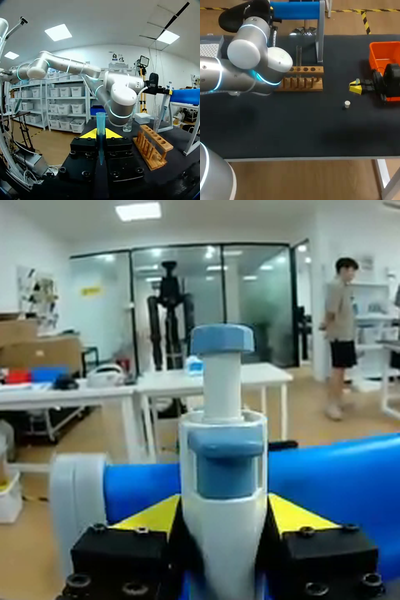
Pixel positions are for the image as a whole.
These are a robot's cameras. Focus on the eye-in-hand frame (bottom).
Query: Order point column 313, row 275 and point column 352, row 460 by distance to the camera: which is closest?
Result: point column 352, row 460
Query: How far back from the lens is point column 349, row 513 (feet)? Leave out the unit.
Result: 0.4
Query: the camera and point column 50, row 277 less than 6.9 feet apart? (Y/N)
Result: N
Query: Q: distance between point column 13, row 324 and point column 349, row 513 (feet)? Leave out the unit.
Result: 11.3
